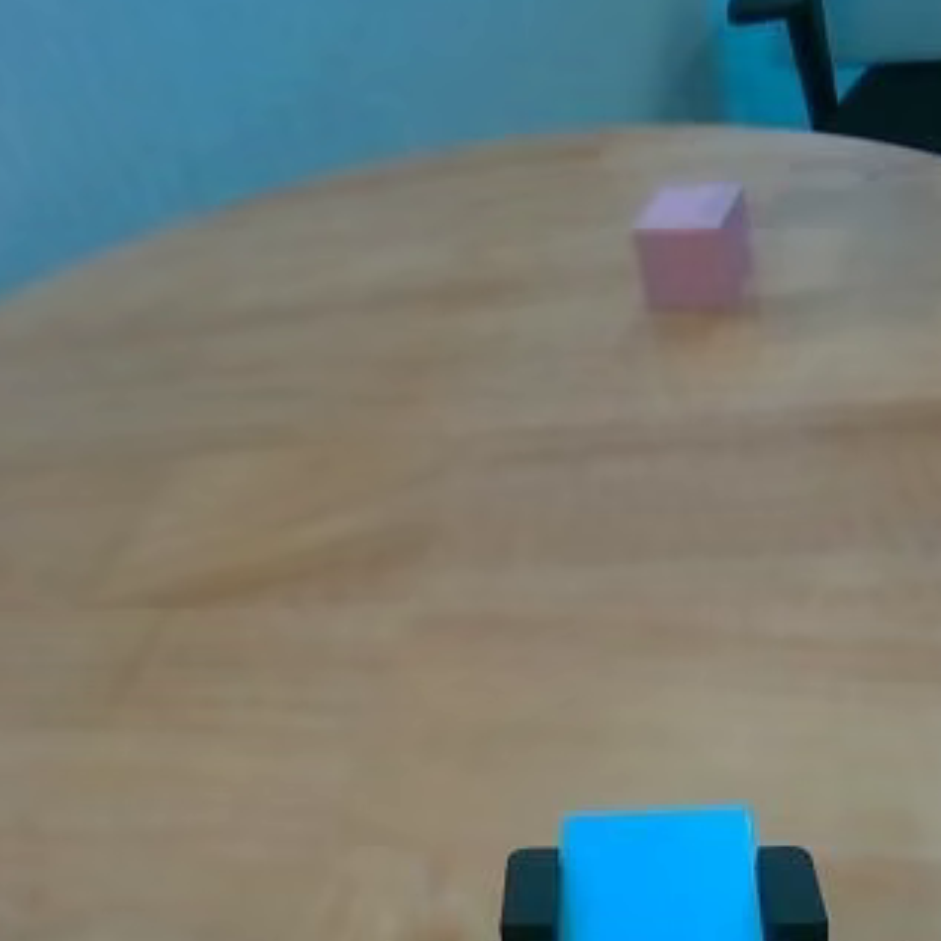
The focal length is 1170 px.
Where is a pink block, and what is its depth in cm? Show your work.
Position in the image: (696, 227)
Edge pixels: (693, 185), (693, 310)
Size in pixels = 310 − 185 = 125 px
True size ≈ 4.1 cm
Distance = focal length × true size / size in pixels = 1170 × 4.1 / 125 = 38.4 cm
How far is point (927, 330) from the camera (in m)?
0.356
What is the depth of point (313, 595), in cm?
32.7
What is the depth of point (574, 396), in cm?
37.2
